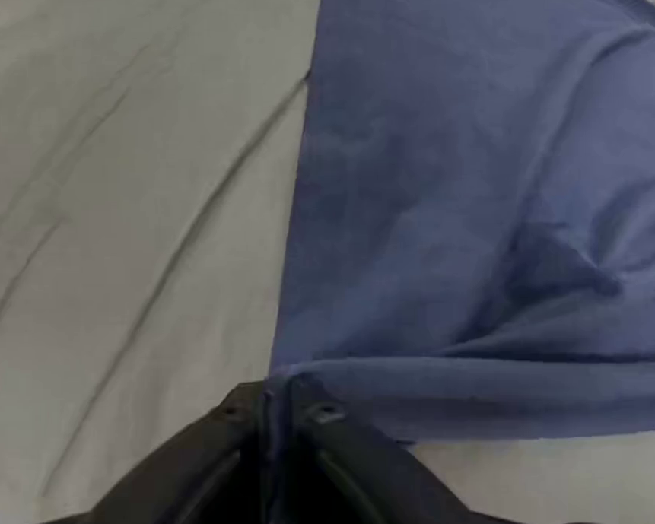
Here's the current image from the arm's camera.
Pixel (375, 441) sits 86 millimetres from the camera.
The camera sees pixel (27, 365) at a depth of 129 millimetres.
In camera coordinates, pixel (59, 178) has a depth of 161 millimetres.
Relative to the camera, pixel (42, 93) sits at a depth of 178 millimetres.
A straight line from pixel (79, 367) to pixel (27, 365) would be 21 millimetres long.
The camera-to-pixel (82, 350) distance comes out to 136 millimetres.
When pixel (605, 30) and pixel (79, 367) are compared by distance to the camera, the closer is pixel (79, 367).
